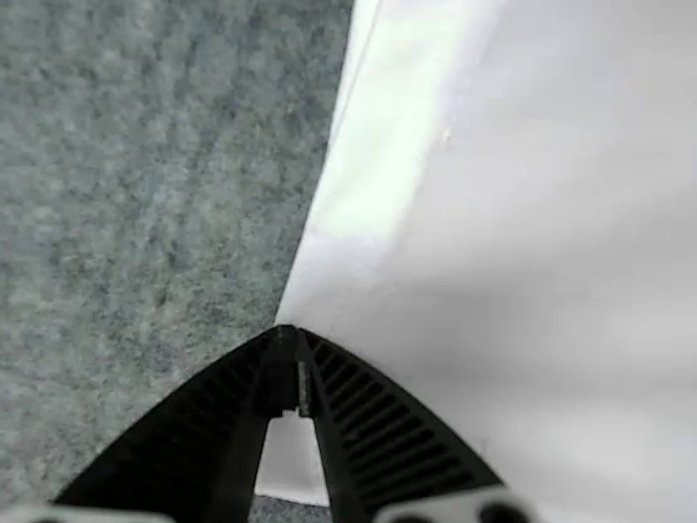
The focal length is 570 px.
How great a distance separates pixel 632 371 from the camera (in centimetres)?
12.7

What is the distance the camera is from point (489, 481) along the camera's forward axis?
0.278 feet

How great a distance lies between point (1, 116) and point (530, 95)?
0.326 feet

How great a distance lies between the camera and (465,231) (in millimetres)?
114

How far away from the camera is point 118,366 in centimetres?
12.4

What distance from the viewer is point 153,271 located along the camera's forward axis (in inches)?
4.59

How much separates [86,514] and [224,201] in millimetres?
60

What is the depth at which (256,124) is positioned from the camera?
0.351 feet

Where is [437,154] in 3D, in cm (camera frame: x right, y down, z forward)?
(1.7, -2.1, 11.0)

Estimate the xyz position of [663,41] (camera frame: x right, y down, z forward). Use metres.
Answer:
(0.056, -0.039, 0.104)

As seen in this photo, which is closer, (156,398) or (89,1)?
(89,1)

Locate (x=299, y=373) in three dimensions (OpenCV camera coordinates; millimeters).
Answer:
(-10, 23, 114)

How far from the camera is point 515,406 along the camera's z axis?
0.129 meters

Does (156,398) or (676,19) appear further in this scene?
(156,398)

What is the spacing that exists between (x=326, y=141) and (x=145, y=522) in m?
0.070

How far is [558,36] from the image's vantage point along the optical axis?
0.103 m

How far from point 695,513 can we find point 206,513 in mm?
124

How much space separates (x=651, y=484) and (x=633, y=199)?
0.071 m

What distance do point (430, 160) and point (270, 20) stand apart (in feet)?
0.129

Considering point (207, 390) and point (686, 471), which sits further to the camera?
point (686, 471)

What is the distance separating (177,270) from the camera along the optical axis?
117 millimetres
